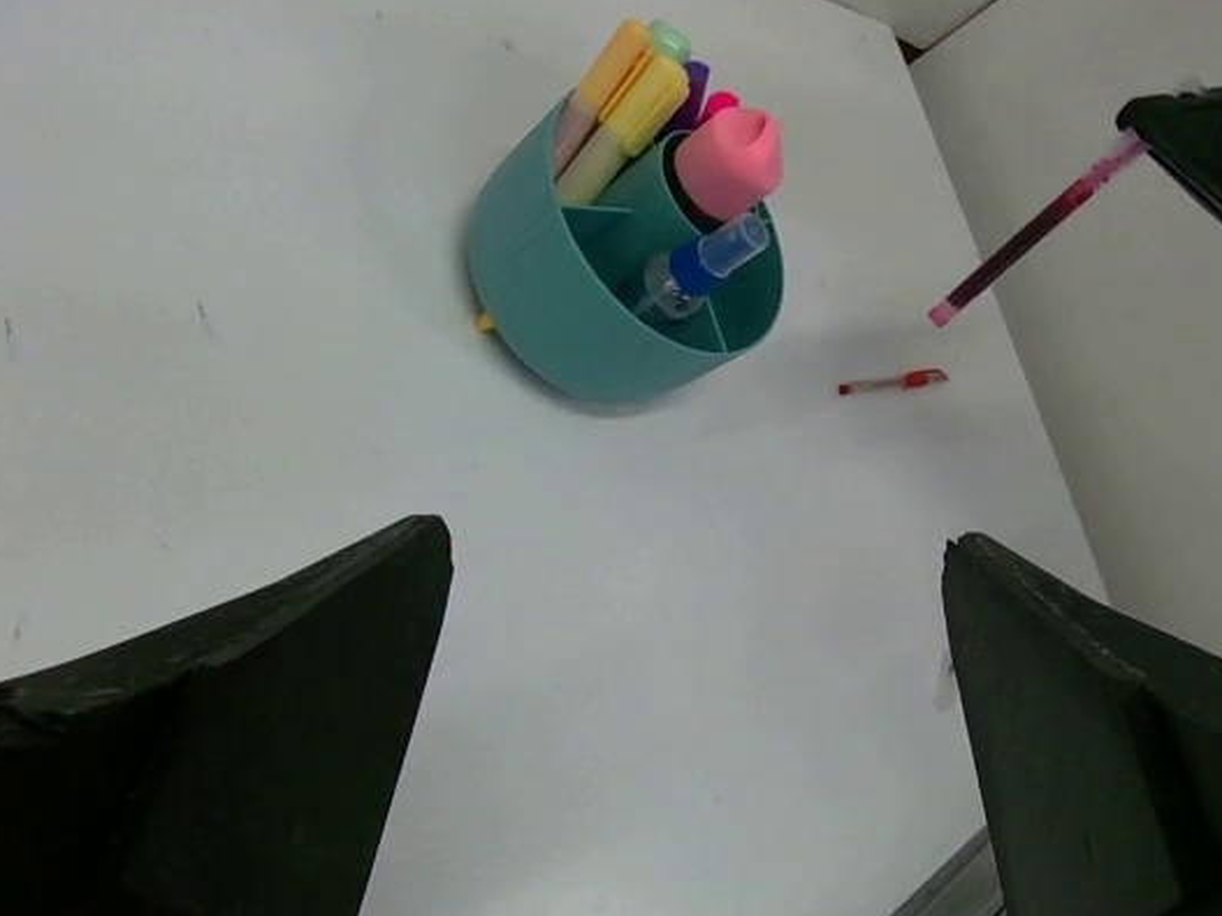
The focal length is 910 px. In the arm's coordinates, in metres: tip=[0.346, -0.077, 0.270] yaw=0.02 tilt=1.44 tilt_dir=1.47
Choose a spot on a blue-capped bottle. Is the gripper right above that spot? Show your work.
Blue-capped bottle: pixel (706, 265)
Where the gripper would land: (210, 755)
Gap right in the image ≈ 0.102 m
Gap up in the image ≈ 0.194 m
Image right, in the arm's axes = (cos(yaw), sin(yaw)) = (cos(0.02), sin(0.02)) = (1.000, 0.020)
Image up, in the arm's axes = (-sin(yaw), cos(yaw)) = (-0.020, 1.000)
Move = gap right × image right + gap up × image up = 0.102 × (1.000, 0.020) + 0.194 × (-0.020, 1.000) = (0.098, 0.196) m
New position = tip + move = (0.346, -0.077) + (0.098, 0.196) = (0.444, 0.119) m
Length of the move = √(0.098² + 0.196²) = 0.219 m
Lined up (within 0.02 m)? 0.219 ≥ 0.02, so no
